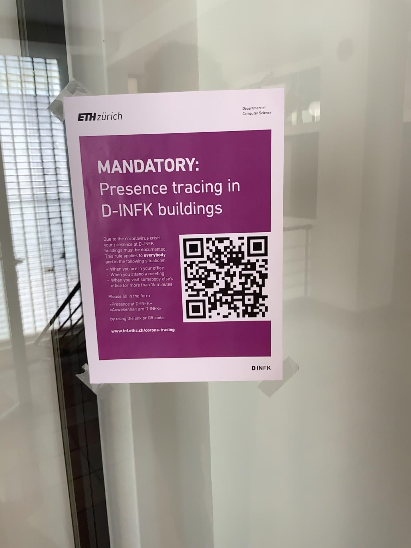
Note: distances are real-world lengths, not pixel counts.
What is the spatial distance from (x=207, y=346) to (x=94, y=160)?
225 mm

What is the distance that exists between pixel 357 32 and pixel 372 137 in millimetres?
188

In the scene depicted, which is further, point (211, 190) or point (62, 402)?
point (62, 402)

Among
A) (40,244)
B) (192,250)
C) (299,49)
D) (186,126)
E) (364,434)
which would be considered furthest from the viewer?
(40,244)

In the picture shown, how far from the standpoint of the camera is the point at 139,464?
40.0 inches

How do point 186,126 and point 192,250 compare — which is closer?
point 186,126

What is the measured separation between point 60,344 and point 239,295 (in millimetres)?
633

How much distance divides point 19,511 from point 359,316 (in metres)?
1.17

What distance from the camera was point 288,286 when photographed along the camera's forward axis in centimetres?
101

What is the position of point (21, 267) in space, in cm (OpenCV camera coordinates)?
(-46, 0, 114)

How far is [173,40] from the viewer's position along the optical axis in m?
0.96

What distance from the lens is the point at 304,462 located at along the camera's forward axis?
3.51ft

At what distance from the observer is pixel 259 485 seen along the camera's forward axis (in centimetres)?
116

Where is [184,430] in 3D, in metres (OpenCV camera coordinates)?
(-0.05, 0.41, 1.15)

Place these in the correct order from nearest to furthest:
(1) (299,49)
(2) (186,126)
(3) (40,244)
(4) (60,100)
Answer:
(2) (186,126) → (4) (60,100) → (1) (299,49) → (3) (40,244)

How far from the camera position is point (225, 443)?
3.94 ft

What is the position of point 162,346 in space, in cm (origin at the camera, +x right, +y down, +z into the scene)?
(-5, 8, 49)

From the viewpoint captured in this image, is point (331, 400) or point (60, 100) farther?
point (331, 400)

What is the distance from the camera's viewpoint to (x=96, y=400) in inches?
40.0

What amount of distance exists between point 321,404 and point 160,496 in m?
0.44

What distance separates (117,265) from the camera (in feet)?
1.56

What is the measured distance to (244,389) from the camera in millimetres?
1130

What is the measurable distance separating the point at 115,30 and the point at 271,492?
109 cm
